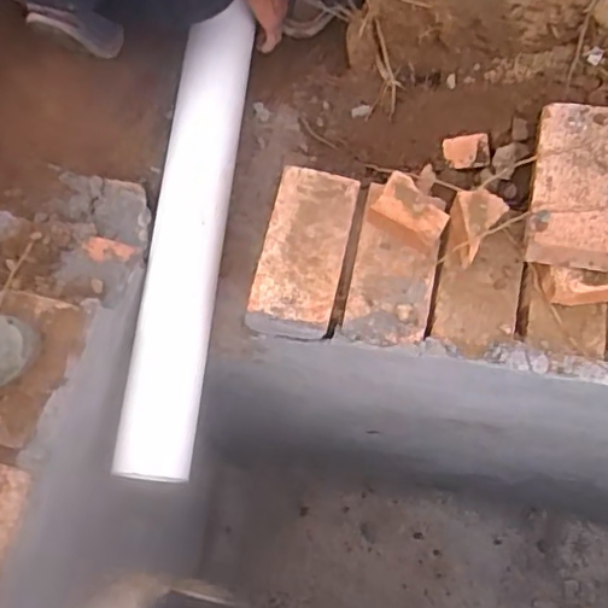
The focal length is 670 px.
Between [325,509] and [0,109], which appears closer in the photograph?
[0,109]

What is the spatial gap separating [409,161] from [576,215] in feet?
1.06

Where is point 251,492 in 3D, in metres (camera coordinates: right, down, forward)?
(-0.172, 0.624, 2.191)

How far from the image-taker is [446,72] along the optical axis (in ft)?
3.50

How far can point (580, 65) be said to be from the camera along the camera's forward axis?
3.052ft

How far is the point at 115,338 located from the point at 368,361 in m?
0.37

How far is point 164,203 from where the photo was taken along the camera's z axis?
1072 millimetres

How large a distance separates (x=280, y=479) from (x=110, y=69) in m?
1.41

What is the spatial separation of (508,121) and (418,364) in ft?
1.27

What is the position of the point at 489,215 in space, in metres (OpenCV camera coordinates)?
(0.248, -0.118, 0.897)

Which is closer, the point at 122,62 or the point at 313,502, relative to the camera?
the point at 122,62

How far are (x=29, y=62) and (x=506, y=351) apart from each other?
937 mm

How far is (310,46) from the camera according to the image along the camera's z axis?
50.49 inches

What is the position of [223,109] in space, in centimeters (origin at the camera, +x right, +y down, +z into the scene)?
(-12.5, -30.6, 110.6)

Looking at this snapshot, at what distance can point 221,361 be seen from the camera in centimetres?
113.3

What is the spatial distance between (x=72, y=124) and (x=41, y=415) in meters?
0.60

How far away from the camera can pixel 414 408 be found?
45.88 inches

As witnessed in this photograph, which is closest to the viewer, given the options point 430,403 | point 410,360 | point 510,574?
point 410,360

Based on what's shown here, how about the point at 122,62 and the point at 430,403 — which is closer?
the point at 430,403

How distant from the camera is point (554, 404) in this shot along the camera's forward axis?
97.7cm

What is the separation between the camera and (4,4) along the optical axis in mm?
1183

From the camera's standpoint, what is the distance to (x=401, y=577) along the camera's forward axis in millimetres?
2080

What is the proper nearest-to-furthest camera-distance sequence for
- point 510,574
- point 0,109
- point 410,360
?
point 410,360 < point 0,109 < point 510,574
